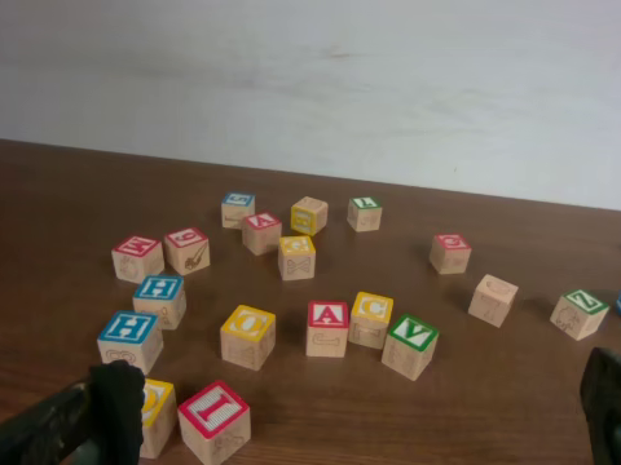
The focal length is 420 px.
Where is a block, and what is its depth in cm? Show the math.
Position in the image: (247, 331)
Opposite edges: (238, 364), (256, 309)
Apparent size = √((256 - 238)² + (364 - 309)²) = 58 px
Actual size ≈ 4.1 cm
Depth = focal length · actual size / apparent size = 420 · 4.1 / 58 = 29.7 cm
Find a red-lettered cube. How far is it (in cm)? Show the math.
Position in the image: (261, 227)
Opposite edges: (261, 213), (261, 253)
Apparent size = 253 - 213 = 40 px
Actual size ≈ 4.1 cm
Depth = focal length · actual size / apparent size = 420 · 4.1 / 40 = 43.0 cm
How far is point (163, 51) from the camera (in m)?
0.545
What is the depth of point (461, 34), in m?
0.523
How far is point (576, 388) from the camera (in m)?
0.324
